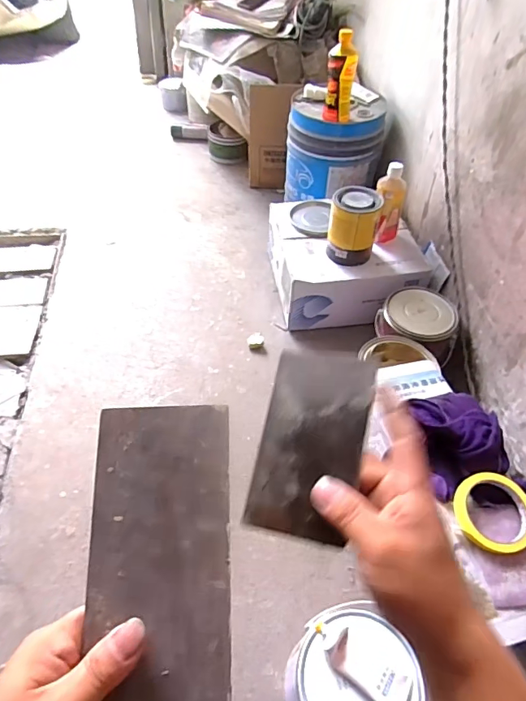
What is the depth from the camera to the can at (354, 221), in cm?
102.0
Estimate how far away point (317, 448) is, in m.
0.320
